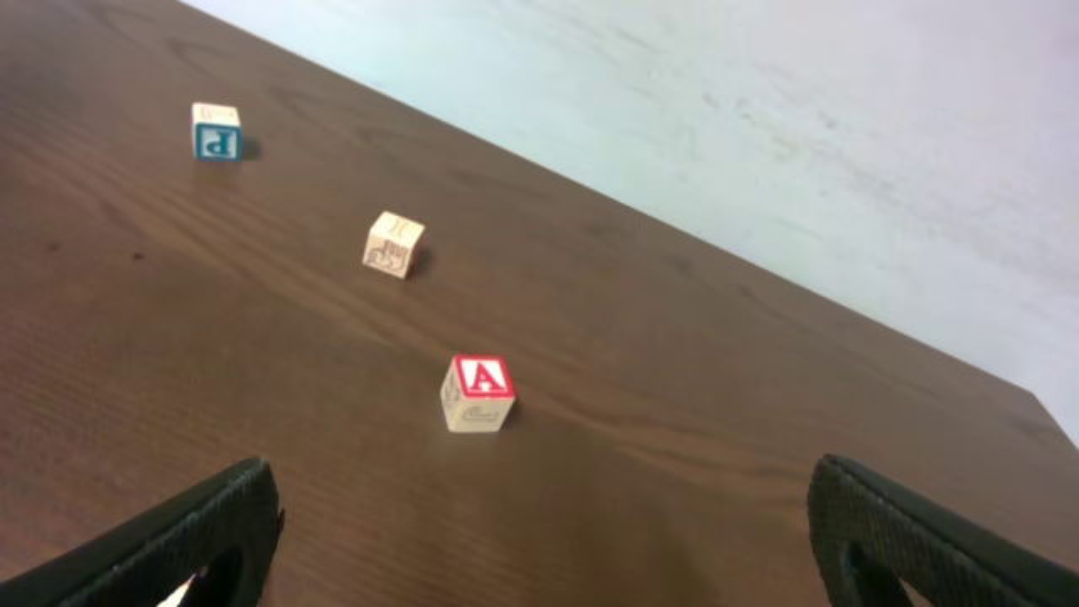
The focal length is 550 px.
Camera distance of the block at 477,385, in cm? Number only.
28.9
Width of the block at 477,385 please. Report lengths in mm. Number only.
40
